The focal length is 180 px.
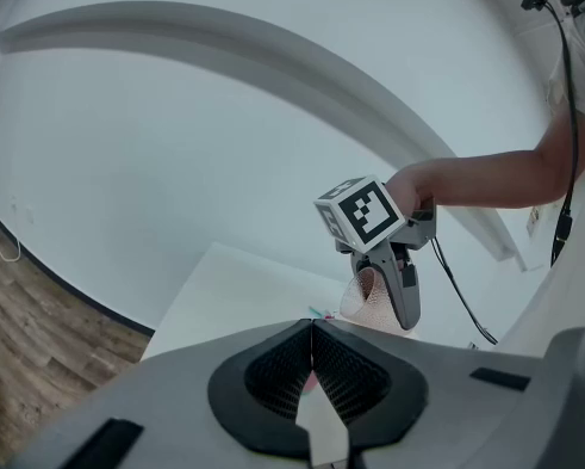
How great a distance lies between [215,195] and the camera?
0.652m

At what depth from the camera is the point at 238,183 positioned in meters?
0.648

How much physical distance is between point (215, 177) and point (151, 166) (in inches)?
10.60

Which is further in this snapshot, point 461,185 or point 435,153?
point 435,153

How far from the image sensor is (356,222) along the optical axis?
185 mm

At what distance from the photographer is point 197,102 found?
1.779ft

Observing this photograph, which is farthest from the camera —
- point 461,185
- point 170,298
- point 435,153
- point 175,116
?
point 170,298

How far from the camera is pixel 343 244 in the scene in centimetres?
24.1

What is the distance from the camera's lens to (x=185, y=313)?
0.322 m

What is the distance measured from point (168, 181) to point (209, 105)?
12.61 inches

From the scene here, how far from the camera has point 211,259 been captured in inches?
21.24

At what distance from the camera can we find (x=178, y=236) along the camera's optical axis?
2.244ft

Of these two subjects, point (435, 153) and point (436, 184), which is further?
point (435, 153)

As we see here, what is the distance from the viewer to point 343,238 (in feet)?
0.710

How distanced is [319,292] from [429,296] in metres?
0.897

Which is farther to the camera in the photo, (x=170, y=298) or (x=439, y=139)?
(x=170, y=298)

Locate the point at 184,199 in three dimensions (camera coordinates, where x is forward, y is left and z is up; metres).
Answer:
(0.645, 0.419, 0.132)

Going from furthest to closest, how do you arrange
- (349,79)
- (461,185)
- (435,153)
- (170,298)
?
(170,298) > (435,153) > (349,79) > (461,185)

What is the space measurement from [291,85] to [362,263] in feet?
2.221

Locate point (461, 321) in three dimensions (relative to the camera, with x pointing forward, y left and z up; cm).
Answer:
(116.5, -156.0, -83.2)

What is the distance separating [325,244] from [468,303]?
153.6 centimetres

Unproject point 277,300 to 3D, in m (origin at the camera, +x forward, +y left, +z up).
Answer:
(0.489, 0.045, -0.183)

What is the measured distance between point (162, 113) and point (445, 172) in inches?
34.21
